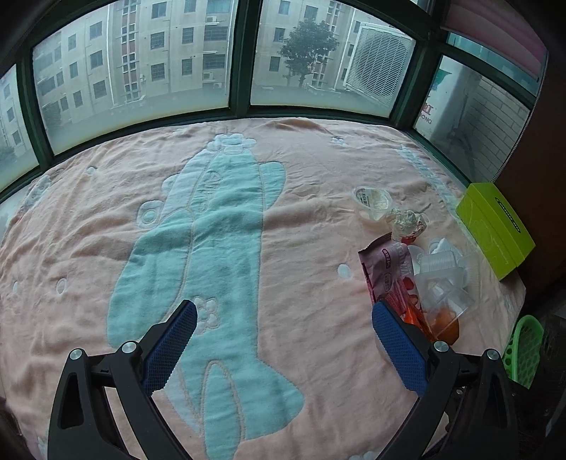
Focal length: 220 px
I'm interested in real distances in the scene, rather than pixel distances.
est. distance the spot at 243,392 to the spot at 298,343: 7.3 cm
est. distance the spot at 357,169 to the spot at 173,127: 44.0 cm
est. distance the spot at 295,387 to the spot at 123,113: 67.2 cm
